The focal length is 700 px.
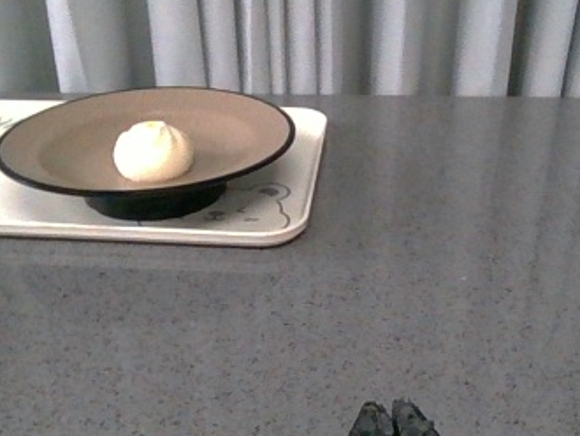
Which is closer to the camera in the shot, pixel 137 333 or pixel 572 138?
pixel 137 333

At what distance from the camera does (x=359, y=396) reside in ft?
1.13

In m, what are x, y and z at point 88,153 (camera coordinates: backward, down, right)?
(-0.566, -0.050, -0.160)

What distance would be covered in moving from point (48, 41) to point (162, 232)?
45.6 centimetres

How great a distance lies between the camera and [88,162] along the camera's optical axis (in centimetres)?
55.2

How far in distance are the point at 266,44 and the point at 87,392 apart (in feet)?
1.64

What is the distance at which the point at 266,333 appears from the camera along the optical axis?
394 mm

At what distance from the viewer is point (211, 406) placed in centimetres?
34.0

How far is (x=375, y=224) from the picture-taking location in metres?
0.51

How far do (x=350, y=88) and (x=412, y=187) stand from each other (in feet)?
0.85

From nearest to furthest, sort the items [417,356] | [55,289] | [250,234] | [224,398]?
[224,398]
[417,356]
[55,289]
[250,234]

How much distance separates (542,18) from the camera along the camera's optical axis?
75.0 cm

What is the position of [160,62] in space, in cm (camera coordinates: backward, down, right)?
(-79.2, -17.1, -14.2)

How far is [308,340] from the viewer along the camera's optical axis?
0.39 metres

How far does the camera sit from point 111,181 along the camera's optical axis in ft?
1.72

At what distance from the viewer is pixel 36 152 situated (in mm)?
541

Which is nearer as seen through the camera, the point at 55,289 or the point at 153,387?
the point at 153,387

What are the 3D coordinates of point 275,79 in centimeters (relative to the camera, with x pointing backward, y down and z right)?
(-78.9, -15.2, -1.6)

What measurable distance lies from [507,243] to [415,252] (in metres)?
0.07

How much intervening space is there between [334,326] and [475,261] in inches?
4.81

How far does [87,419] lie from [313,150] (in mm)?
358

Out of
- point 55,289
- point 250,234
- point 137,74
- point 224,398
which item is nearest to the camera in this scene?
point 224,398

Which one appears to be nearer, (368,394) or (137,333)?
(368,394)
